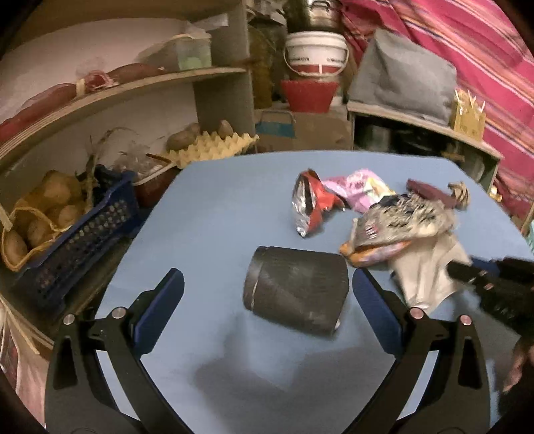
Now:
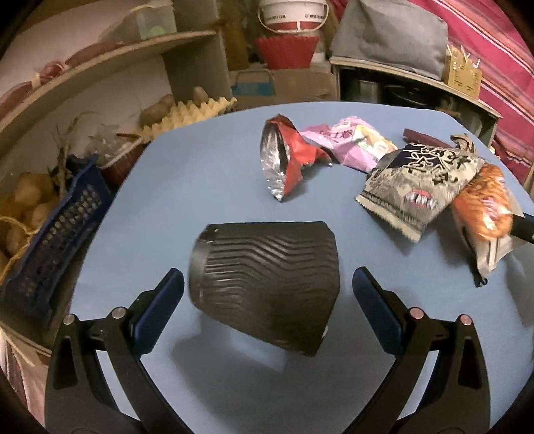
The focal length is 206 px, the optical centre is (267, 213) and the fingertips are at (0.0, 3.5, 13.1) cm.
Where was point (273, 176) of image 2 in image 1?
[298, 217]
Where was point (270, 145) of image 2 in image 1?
[300, 192]
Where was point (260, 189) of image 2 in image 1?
[287, 225]
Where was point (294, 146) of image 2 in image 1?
[317, 193]
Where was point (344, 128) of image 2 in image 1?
[357, 180]
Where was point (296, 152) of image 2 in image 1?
[319, 199]
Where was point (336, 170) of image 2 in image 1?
[348, 214]
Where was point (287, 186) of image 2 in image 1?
[310, 226]
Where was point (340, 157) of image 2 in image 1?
[352, 204]
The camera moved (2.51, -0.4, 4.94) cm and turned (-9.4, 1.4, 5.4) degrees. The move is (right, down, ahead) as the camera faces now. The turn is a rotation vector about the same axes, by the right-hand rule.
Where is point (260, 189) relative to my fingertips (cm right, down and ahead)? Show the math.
Same point in image 1: (287, 225)
Lens distortion: small
Corrected for the turn = (287, 225) rotated by (9.4, -1.4, -5.4) degrees = (281, 189)
Parallax in x = 281 − 260 = 21 px
Pixels from centre = 281 − 267 = 14 px
Depth = (focal length × move right − pixels from centre × move ahead) / parallax = (206 × 2.51 − 14 × 4.94) / 21 = (517.06 − 69.16) / 21 = 447.9 / 21 = 21.3 cm
Right of the camera = (x − centre x) × depth / focal length = (260 − 267) × 21.3 / 206 = -0.7 cm
Down from the camera = (y − centre y) × depth / focal length = (189 − 213) × 21.3 / 206 = -2.5 cm
From the fingertips = (right, down, depth) − fingertips = (-0.7, -2.5, 21.3) − (0.0, 3.5, 13.1) = (-0.7, -6.0, 8.2) cm
Between the fingers? no
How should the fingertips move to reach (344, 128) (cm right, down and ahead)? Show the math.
Same point in image 1: (357, 180)
Lens distortion: too large to triangulate
Depth by eye ≈ 21.5 cm
Right of the camera ≈ 9.1 cm
Down from the camera ≈ -9.9 cm
From the fingertips = (right, down, depth) − fingertips = (9.1, -9.9, 21.5) − (0.0, 3.5, 13.1) = (9.1, -13.4, 8.4) cm
Between the fingers? no
